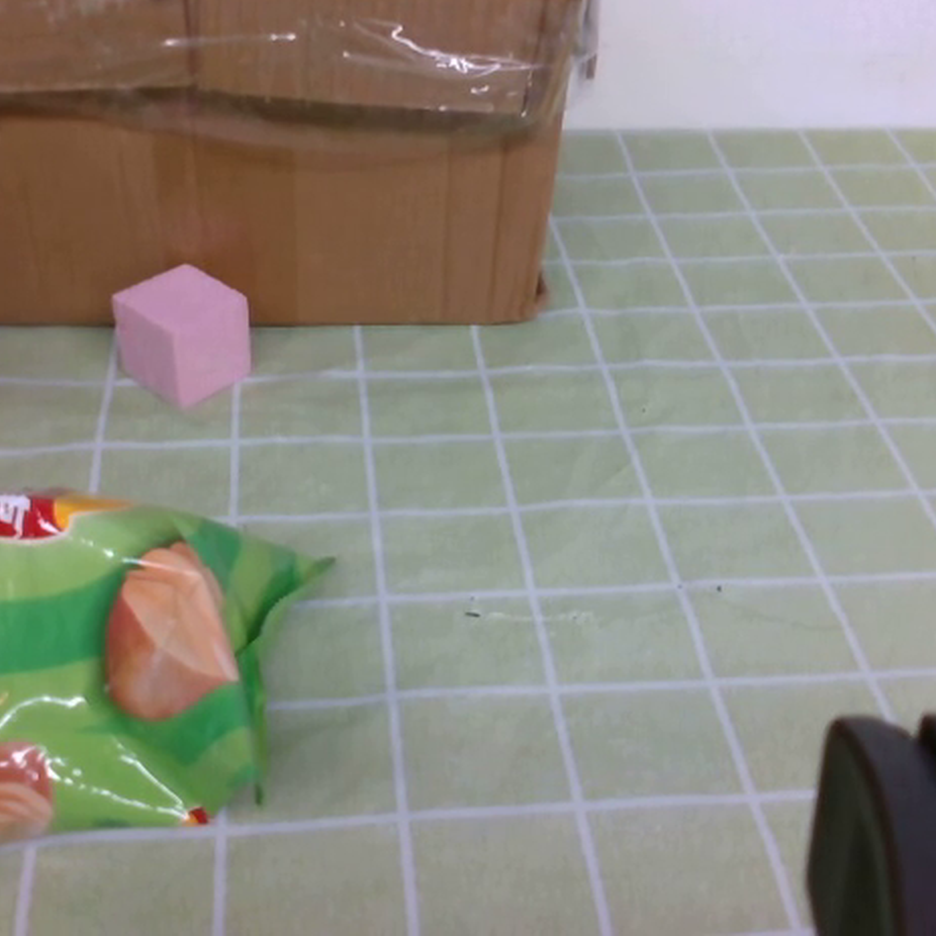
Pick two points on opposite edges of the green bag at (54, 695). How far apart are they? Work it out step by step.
Physical size ≈ 9.0 cm
Edges: (54, 494), (54, 831)
Size in pixels = 831 − 494 = 337 px
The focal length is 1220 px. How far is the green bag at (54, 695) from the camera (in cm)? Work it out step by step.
Depth = focal length × physical size ÷ size in pixels = 1220 × 9.0 ÷ 337 = 32.6 cm
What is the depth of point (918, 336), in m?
0.52
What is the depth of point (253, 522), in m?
0.42
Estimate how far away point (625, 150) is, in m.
0.64
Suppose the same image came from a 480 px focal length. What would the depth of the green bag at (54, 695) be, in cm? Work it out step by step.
Depth = focal length × physical size ÷ size in pixels = 480 × 9.0 ÷ 337 = 12.8 cm
